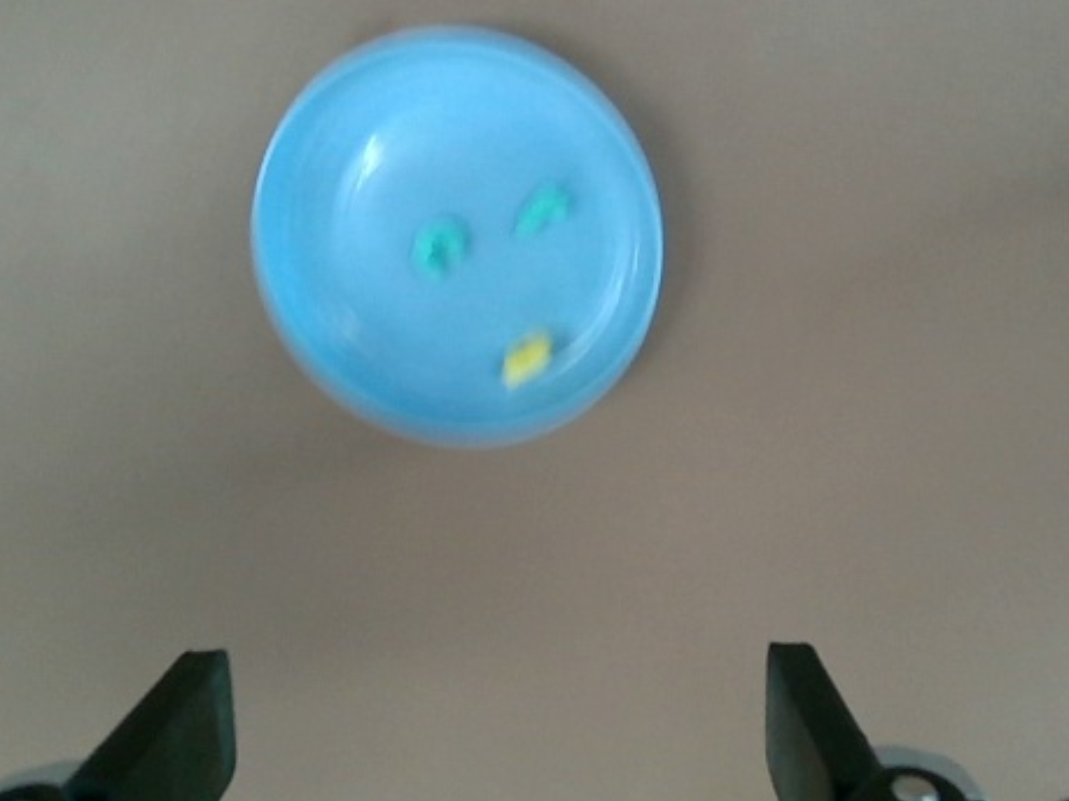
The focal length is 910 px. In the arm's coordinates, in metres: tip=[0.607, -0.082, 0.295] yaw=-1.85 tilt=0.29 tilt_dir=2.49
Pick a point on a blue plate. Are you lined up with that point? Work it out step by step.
Blue plate: pixel (458, 234)
Spot straight below the gripper: (605, 241)
Error right in the picture ≈ -0.072 m
Error up in the picture ≈ 0.002 m
Picture right, in the arm's axes = (cos(yaw), sin(yaw)) = (cos(-1.85), sin(-1.85)) = (-0.276, -0.961)
Picture up, in the arm's axes = (-sin(yaw), cos(yaw)) = (0.961, -0.276)
Move = error right × picture right + error up × picture up = -0.072 × (-0.276, -0.961) + 0.002 × (0.961, -0.276) = (0.022, 0.069) m
Goal = tip + move = (0.607, -0.082) + (0.022, 0.069) = (0.629, -0.013) m
Length of the move = √(0.022² + 0.069²) = 0.072 m
Lined up (within 0.02 m)? 0.072 ≥ 0.02, so no
